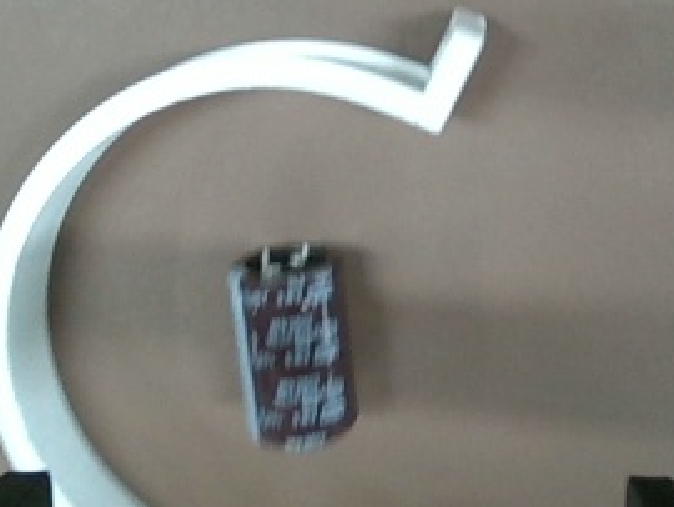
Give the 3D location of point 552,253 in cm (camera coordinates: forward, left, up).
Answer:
(26.0, -5.9, 0.0)

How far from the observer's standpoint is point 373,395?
0.917ft

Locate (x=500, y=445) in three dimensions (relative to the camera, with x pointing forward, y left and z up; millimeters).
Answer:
(279, -47, -54)

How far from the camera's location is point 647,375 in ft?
0.88

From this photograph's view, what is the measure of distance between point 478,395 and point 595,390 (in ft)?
0.11

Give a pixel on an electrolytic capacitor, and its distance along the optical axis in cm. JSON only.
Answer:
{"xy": [293, 348], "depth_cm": 24.7}

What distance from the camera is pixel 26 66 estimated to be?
26.2 centimetres

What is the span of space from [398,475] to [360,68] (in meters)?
0.12

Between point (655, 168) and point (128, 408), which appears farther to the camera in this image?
point (128, 408)

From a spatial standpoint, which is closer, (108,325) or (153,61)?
(153,61)

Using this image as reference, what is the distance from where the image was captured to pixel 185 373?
285mm

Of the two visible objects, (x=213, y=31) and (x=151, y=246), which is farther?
(x=151, y=246)

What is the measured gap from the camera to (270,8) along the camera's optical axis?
249 millimetres

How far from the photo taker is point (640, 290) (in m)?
0.26

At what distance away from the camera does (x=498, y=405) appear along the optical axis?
0.904 feet

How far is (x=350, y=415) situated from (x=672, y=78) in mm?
121

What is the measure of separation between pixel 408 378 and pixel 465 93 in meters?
0.08

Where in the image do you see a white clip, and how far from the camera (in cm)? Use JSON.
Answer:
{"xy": [23, 340], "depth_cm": 27.0}

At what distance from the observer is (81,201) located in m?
0.27
